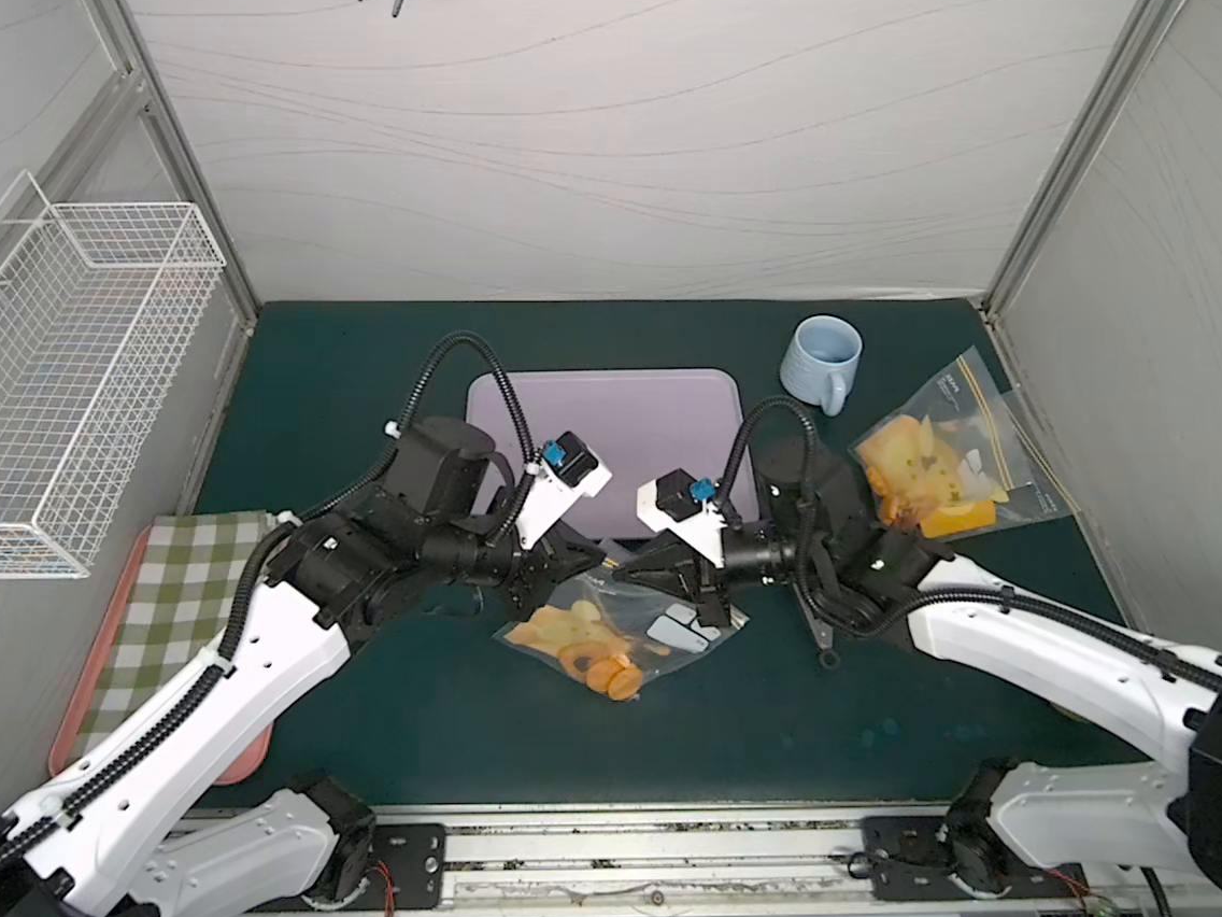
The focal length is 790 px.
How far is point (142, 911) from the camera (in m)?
0.459
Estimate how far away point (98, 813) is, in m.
0.407
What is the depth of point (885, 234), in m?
1.145
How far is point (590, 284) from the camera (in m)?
1.256
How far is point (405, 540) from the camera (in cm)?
55.3
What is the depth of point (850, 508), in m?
0.619
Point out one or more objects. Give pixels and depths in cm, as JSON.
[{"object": "clear resealable bag held", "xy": [995, 471], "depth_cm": 85.3}, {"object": "aluminium base rail", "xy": [659, 858], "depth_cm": 76.9}, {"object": "white wire basket", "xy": [6, 424], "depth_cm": 69.8}]
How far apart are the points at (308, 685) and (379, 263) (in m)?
0.828
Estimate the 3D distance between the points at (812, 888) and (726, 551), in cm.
35.6
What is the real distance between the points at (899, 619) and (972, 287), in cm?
85.2
